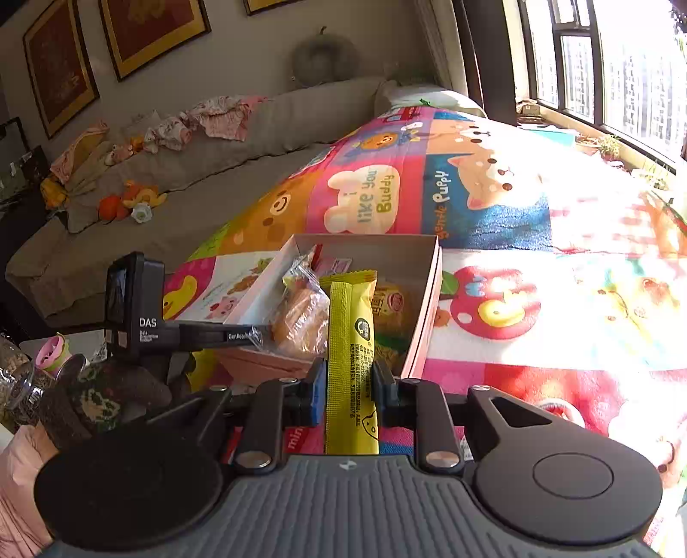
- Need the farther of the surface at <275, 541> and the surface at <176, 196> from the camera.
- the surface at <176, 196>
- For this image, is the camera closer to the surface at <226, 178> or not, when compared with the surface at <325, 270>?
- no
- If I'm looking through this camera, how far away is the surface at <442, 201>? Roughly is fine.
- 0.46 m
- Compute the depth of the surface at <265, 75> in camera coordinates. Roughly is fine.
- 1.32 m
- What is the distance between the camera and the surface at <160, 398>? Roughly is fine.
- 0.22 m
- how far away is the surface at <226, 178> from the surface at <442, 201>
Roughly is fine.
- 1.16 m
